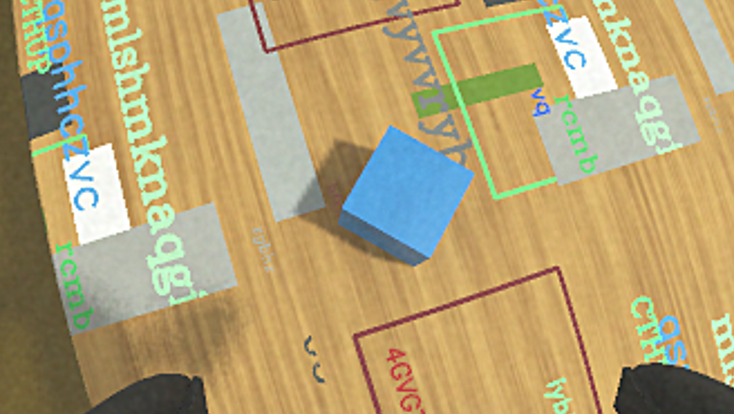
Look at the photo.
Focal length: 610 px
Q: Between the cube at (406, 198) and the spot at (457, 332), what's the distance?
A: 7.6 centimeters.
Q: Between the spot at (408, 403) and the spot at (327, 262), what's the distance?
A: 7.6 centimeters.
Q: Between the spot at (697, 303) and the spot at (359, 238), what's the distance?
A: 18.8 centimeters.
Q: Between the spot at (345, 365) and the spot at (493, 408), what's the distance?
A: 7.4 centimeters.
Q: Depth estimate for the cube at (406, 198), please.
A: 24.8 centimeters.
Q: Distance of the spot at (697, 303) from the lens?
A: 29.4 centimeters.
